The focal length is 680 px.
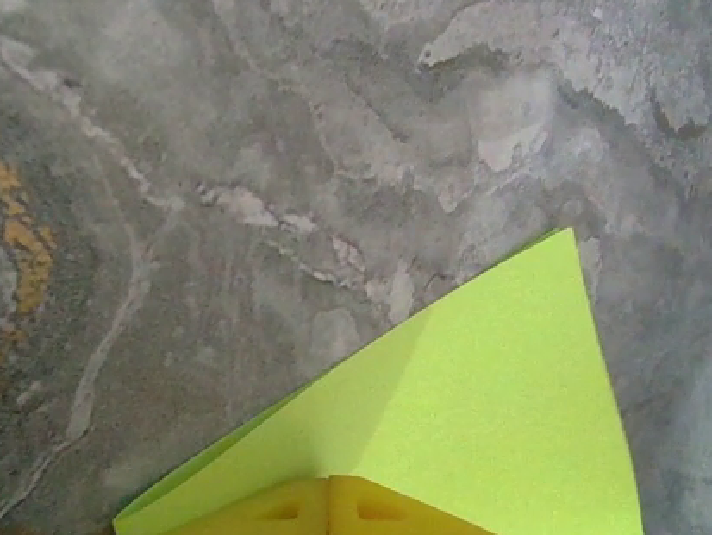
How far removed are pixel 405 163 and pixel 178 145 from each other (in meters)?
0.036

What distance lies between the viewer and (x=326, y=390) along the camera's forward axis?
0.091 metres

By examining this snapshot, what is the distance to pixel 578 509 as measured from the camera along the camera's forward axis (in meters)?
0.170

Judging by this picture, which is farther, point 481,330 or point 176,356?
point 481,330

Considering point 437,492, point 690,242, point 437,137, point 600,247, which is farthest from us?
point 690,242

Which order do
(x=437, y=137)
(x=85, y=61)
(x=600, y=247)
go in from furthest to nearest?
1. (x=600, y=247)
2. (x=437, y=137)
3. (x=85, y=61)

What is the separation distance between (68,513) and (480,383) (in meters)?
0.075

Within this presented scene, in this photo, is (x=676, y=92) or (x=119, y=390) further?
(x=676, y=92)

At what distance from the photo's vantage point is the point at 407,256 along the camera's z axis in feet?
0.324

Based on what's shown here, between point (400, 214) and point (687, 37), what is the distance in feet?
0.343

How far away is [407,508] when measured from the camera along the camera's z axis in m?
0.080

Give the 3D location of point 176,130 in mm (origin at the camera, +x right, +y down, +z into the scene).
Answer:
(-18, -14, 67)

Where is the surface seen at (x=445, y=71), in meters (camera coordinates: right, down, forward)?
(0.013, -0.028, 0.097)

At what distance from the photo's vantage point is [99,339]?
0.214ft

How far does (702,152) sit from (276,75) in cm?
14.6

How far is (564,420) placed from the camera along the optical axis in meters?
0.152

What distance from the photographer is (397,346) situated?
10.1cm

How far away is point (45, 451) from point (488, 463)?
8.8 centimetres

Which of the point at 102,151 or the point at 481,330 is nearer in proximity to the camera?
the point at 102,151

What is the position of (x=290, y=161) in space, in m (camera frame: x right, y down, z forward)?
(-0.008, -0.012, 0.079)

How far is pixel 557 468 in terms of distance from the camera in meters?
0.155

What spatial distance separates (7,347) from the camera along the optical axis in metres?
0.059
